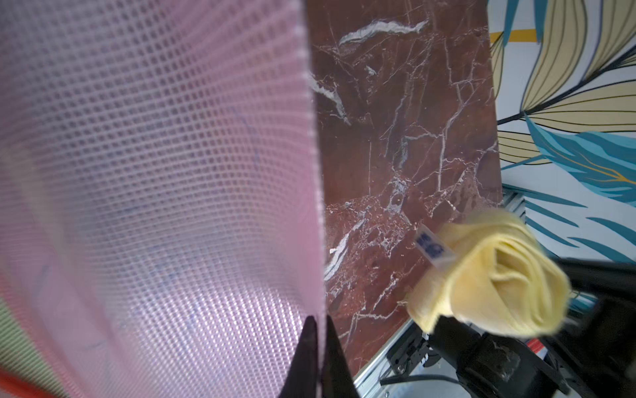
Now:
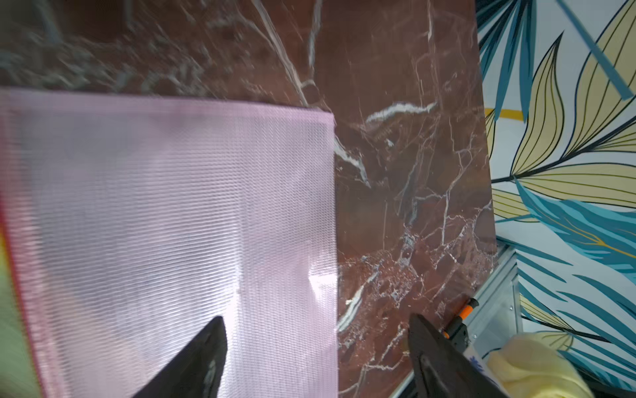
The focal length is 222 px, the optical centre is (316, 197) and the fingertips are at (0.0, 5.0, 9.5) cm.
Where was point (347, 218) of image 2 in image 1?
[324, 159]
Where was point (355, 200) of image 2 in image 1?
[331, 139]
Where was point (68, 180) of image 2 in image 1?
out of view
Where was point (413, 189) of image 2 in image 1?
[401, 127]
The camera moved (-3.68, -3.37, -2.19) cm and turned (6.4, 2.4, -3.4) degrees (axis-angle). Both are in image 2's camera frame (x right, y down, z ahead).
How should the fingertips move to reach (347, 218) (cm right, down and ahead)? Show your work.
Same point in image 1: (324, 159)
Lens distortion: small, but non-square pixels can throw off triangulation
Depth: about 26.2 cm
Right of the camera: about 3.7 cm
Down from the camera: about 2.2 cm
Offset = (right, down, depth) - fingertips = (3.7, 2.2, 26.2) - (0.0, 5.0, 9.5) = (3.7, -2.8, 16.7) cm
Is that point where the fingertips would close? no
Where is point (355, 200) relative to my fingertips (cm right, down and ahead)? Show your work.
Same point in image 1: (331, 139)
Lens distortion: small, but non-square pixels can throw off triangulation
Depth: about 26.4 cm
Right of the camera = (x - centre x) * depth / focal length = (355 - 316) * 26.4 / 222 = 4.6 cm
Down from the camera = (y - centre y) * depth / focal length = (200 - 197) * 26.4 / 222 = 0.4 cm
Offset = (right, down, depth) - fingertips = (4.6, 0.4, 26.4) - (0.0, 5.0, 9.5) = (4.6, -4.6, 16.9) cm
Is that point where the fingertips would close? no
